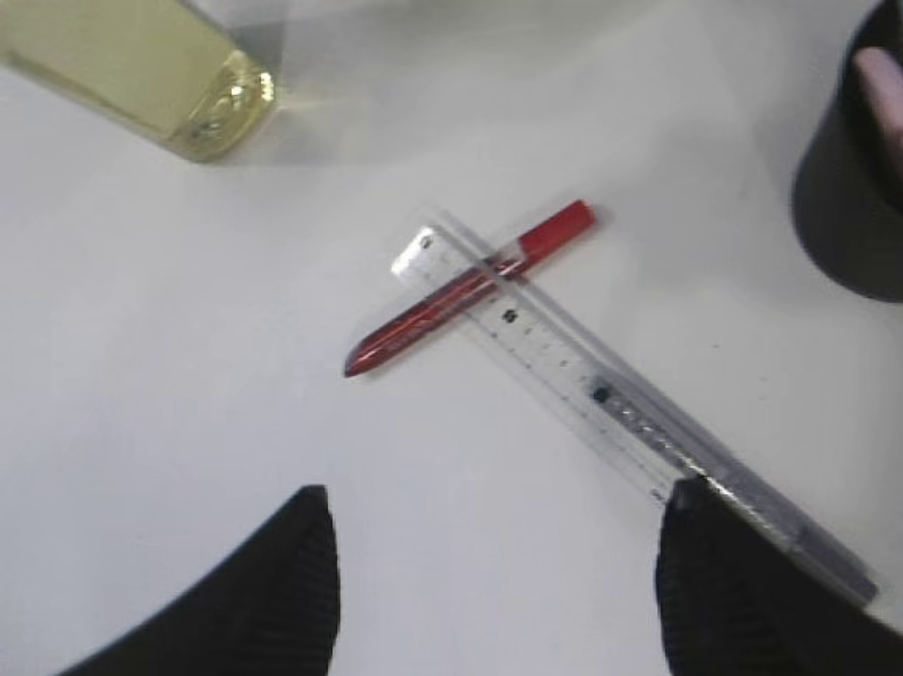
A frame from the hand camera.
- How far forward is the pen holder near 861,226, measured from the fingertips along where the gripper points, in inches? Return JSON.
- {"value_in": 5.1}
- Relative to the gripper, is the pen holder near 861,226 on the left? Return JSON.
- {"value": false}
